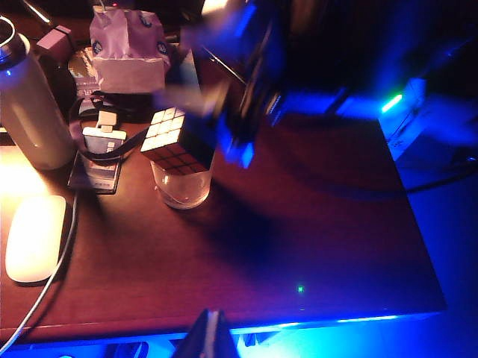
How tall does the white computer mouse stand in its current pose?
1.8 centimeters
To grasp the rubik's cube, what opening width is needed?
8.1 centimeters
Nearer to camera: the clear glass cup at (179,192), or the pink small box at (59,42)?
the clear glass cup
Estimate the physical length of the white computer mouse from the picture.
11.0 centimeters
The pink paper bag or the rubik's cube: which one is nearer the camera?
the rubik's cube
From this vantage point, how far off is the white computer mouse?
40.9 centimeters
